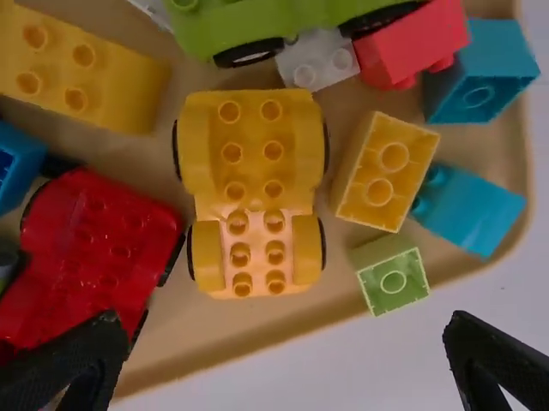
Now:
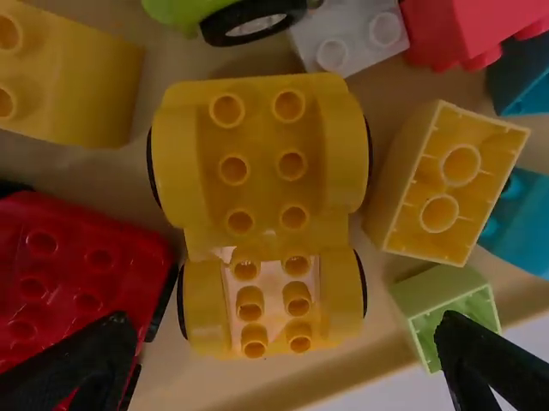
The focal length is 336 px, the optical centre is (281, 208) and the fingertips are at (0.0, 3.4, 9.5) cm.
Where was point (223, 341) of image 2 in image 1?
[220, 279]
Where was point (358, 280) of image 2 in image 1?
[318, 238]
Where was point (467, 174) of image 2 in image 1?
[399, 163]
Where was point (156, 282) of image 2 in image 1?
[169, 242]
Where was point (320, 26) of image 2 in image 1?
[296, 56]
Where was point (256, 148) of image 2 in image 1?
[248, 139]
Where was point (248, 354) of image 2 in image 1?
[237, 293]
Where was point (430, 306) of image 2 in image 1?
[374, 262]
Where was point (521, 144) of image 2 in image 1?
[436, 144]
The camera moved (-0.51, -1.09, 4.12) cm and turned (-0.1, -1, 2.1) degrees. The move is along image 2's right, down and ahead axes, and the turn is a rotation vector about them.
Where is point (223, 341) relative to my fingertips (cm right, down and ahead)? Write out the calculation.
Match in image 1: (220, 279)
Lens distortion: small
With the camera's turn undone = (220, 279) rotated by (0.1, 1, -2.1) degrees = (229, 280)
Shift in y = 280 - 341 = -61 px
Pixels from centre = 280 - 208 = 72 px
Depth = (focal length · move down - pixels from centre · move ahead) / shift = (336 · (-1.09) - 72 · 4.12) / (-61) = (-366.24 - 296.64) / (-61) = -662.88 / (-61) = 10.9 cm
Right of the camera = (x - centre x) · depth / focal length = (223 - 281) · 10.9 / 336 = -1.9 cm
Down from the camera = (y - centre y) · depth / focal length = (341 - 208) · 10.9 / 336 = 4.3 cm
Offset = (right, down, depth) - fingertips = (-1.9, 4.3, 10.9) - (0.0, 3.4, 9.5) = (-1.9, 0.9, 1.4) cm
Would the fingertips close on that exact spot? maybe
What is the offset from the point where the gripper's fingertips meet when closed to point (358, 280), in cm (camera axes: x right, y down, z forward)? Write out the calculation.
Match in image 1: (318, 238)
Lens distortion: small
With the camera's turn undone = (318, 238) rotated by (0.1, 1, -2.1) degrees = (325, 236)
Shift in y = 236 - 280 = -44 px
Pixels from centre = 236 - 208 = 28 px
Depth = (focal length · move down - pixels from centre · move ahead) / shift = (336 · (-1.09) - 28 · 4.12) / (-44) = (-366.24 - 115.36) / (-44) = -481.6 / (-44) = 10.9 cm
Right of the camera = (x - centre x) · depth / focal length = (358 - 281) · 10.9 / 336 = 2.5 cm
Down from the camera = (y - centre y) · depth / focal length = (280 - 208) · 10.9 / 336 = 2.3 cm
Offset = (right, down, depth) - fingertips = (2.5, 2.3, 10.9) - (0.0, 3.4, 9.5) = (2.5, -1.1, 1.4) cm
Would the fingertips close on that exact spot? no
